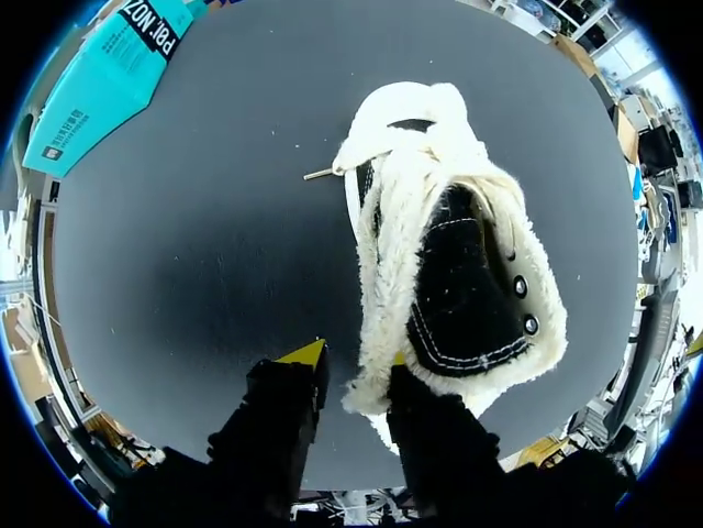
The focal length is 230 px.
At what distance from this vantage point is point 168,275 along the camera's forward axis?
15.6 centimetres

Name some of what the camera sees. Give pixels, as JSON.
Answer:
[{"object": "teal box", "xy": [104, 77]}, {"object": "black tongue", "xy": [467, 290]}]

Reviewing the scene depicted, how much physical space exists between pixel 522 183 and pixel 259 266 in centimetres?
23.6

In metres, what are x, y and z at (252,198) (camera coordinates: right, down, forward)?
(-0.076, -0.045, 0.158)

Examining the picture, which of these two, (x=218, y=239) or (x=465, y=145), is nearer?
(x=465, y=145)

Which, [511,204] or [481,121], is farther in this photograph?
[481,121]

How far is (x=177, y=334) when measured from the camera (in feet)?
0.512

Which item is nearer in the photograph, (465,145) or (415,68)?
(465,145)

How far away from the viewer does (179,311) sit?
156 mm

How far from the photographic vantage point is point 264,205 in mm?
158

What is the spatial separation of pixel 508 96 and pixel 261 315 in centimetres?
32.4

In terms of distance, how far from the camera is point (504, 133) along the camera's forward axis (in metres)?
0.164

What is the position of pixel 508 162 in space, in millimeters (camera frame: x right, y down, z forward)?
(141, -87, 164)

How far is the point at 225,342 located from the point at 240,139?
0.546 ft

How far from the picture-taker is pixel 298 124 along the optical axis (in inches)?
6.25

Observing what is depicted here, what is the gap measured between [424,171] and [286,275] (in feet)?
0.385

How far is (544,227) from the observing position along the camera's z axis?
6.53 inches

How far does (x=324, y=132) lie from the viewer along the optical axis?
0.522ft
